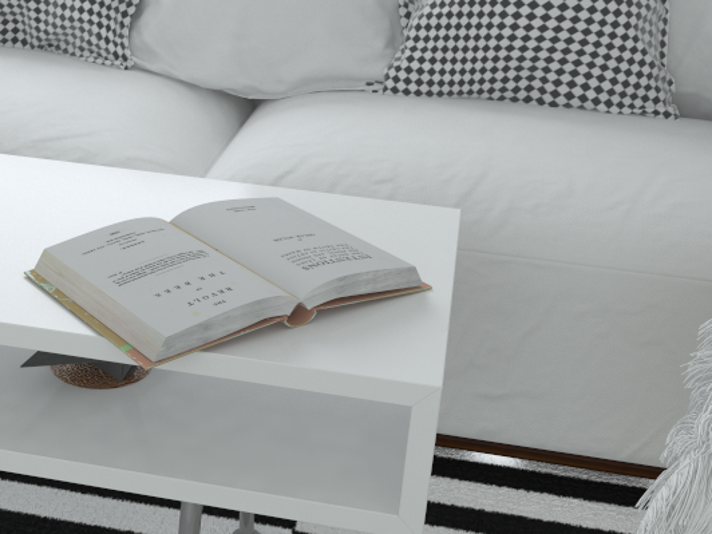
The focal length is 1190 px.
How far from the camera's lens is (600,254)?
1.72m

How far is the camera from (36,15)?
2.19 metres

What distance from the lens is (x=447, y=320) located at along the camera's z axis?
1156 mm

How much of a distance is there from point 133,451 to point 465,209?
0.77m

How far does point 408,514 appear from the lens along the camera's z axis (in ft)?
3.56

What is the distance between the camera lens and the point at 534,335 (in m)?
1.76

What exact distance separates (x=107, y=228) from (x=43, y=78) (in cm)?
91

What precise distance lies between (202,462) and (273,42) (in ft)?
3.74

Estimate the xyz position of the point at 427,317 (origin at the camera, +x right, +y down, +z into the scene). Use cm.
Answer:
(7, 5, 116)

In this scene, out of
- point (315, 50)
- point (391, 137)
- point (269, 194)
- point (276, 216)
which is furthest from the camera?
point (315, 50)

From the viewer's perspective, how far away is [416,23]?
2.09 m

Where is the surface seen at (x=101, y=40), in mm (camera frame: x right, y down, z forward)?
(-468, -416, 2140)

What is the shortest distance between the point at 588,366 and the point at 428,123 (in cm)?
47

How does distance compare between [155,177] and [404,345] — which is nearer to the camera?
[404,345]

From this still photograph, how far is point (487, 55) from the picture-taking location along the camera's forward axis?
207 cm

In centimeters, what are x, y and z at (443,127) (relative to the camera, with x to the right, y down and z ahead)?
(14, -22, 193)

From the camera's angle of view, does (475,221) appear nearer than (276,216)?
No

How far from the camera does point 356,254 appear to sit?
47.0 inches

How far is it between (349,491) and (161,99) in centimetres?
111

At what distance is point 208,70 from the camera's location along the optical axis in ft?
6.98

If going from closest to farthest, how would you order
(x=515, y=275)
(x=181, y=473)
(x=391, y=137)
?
1. (x=181, y=473)
2. (x=515, y=275)
3. (x=391, y=137)

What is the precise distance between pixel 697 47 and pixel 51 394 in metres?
1.39
